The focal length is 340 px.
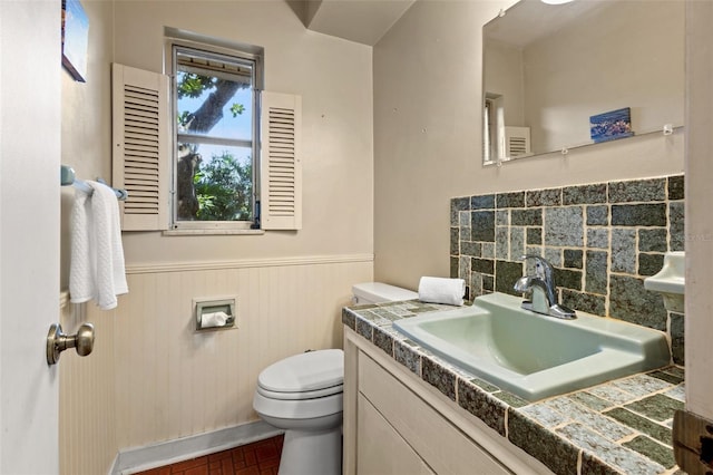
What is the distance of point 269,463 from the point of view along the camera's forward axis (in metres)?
1.64

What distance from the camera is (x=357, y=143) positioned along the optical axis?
2.07m

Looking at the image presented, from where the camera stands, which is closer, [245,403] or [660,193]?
[660,193]

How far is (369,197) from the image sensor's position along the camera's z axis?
2.10 m

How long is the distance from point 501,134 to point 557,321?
2.21 ft

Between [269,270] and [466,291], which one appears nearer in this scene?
[466,291]

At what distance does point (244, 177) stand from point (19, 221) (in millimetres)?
1485

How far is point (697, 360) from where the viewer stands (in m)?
0.28

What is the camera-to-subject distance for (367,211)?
2094 millimetres

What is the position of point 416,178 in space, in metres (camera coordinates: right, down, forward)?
(0.30, -0.30, 1.71)

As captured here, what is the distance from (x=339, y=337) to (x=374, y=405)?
3.34 ft

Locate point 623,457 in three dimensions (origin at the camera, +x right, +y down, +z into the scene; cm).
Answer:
(34, 28, 42)

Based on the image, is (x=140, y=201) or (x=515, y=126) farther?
(x=140, y=201)

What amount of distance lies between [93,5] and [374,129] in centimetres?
139

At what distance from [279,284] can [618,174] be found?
1.55 meters

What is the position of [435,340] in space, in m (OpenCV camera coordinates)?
(0.19, 0.25, 0.82)

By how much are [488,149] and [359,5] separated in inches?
42.5

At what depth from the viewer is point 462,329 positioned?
42.0 inches

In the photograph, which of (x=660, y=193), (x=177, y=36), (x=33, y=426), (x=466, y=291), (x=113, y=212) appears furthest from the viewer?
(x=177, y=36)

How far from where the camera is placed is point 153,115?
161cm

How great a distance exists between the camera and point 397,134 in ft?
6.08

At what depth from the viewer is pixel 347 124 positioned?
6.70 feet

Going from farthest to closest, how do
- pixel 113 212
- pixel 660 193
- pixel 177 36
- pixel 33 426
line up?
pixel 177 36, pixel 113 212, pixel 660 193, pixel 33 426
